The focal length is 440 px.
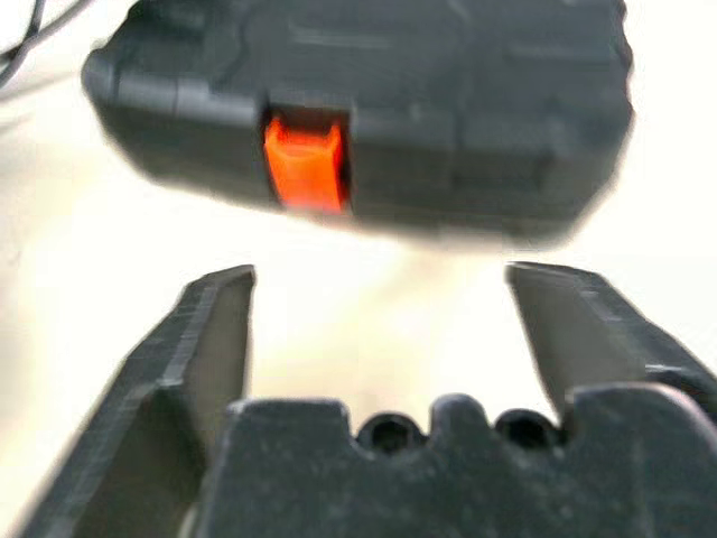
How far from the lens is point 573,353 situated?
0.074 m

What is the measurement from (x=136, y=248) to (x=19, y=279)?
5.1cm

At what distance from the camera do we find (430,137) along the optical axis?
154 mm

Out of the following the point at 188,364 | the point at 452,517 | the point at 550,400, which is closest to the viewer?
the point at 452,517

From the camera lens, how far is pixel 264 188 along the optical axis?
0.614 feet

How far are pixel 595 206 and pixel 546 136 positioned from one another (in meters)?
0.040

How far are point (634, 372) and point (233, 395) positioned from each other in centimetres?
6.2

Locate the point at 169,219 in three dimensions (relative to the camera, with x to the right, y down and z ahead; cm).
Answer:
(-8.6, -2.3, 20.6)

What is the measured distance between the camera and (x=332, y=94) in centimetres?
16.2

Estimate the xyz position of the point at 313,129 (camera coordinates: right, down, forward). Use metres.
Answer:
(-0.015, -0.052, 0.165)

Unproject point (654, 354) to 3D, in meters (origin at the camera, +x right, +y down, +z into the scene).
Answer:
(0.042, 0.012, 0.061)

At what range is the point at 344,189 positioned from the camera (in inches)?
7.00

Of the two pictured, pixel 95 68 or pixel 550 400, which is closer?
pixel 550 400

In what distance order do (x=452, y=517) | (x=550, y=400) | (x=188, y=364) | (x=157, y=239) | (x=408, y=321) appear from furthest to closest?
(x=157, y=239) → (x=408, y=321) → (x=550, y=400) → (x=188, y=364) → (x=452, y=517)

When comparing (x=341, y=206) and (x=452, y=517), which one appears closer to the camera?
(x=452, y=517)

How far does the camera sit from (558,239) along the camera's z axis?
17.4cm

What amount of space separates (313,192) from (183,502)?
0.130 metres

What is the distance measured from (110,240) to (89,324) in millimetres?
44

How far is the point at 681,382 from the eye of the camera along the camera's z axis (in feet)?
0.192

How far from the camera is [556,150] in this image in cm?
15.0

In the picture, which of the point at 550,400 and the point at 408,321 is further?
the point at 408,321

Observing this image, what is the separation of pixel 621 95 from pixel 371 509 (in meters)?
0.173

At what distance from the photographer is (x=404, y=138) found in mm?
155
